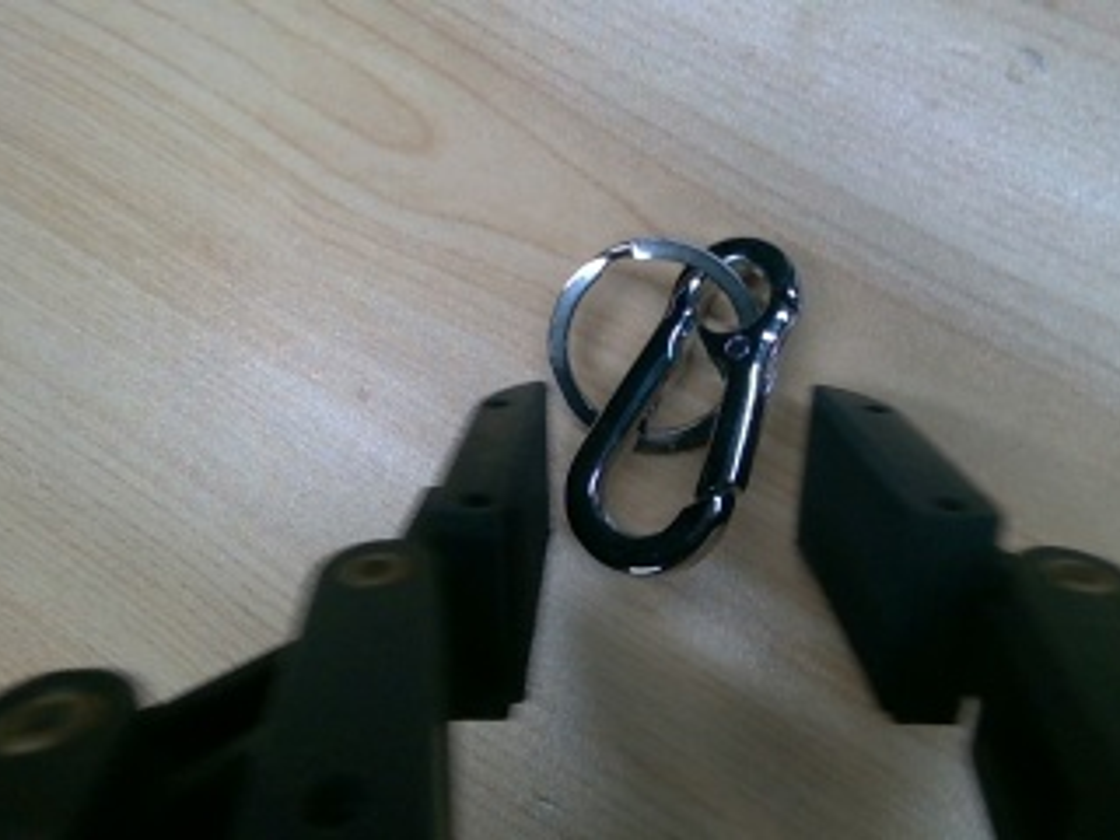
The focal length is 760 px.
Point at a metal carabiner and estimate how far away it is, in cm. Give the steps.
Position in the image: (743, 348)
Endpoints: (609, 566), (782, 254)
Size in the image = sqrt((782 - 609)^2 + (566 - 254)^2) = 357 px
Physical size: about 5.0 cm
Depth = focal length * physical size / size in the image = 760 * 5.0 / 357 = 10.6 cm
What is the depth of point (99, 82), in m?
0.13
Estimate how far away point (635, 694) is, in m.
0.11
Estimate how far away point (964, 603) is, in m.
0.07
